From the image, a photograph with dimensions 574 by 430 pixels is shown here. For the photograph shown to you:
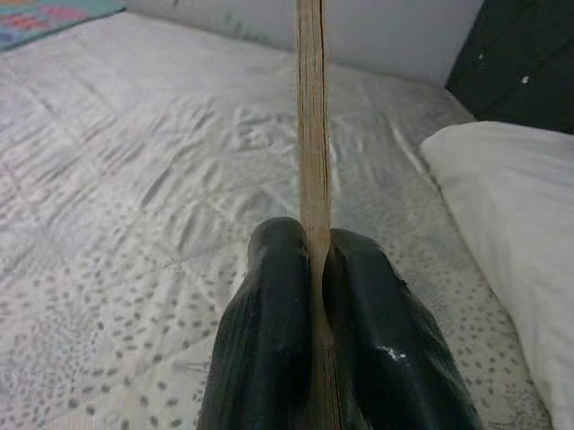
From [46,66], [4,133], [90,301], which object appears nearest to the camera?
[90,301]

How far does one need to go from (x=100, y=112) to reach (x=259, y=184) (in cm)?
32.4

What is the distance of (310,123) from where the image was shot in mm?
110

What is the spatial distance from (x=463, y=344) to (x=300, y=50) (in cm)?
41.9

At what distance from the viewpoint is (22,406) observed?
0.271 metres

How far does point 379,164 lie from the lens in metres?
0.750

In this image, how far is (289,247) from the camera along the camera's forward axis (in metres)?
0.077

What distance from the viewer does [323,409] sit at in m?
0.080

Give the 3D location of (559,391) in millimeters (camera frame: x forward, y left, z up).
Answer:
(339, -251, -165)

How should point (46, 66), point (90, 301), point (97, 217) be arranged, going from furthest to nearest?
point (46, 66)
point (97, 217)
point (90, 301)

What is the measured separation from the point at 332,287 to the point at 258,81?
955 mm

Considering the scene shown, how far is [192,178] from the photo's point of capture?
0.546 meters

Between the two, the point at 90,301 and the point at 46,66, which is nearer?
the point at 90,301

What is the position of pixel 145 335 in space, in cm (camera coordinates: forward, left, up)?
(33.6, 13.5, -11.2)

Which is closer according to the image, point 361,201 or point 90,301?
point 90,301

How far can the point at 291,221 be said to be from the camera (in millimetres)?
91

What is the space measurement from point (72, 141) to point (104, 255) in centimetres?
26.0

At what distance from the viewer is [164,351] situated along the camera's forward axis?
12.91 inches

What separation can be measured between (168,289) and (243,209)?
17.6 cm

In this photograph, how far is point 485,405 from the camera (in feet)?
1.191

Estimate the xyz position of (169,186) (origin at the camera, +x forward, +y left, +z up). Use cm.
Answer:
(51.9, 17.3, 4.0)

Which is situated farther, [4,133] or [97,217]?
[4,133]

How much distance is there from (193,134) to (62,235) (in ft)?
1.013
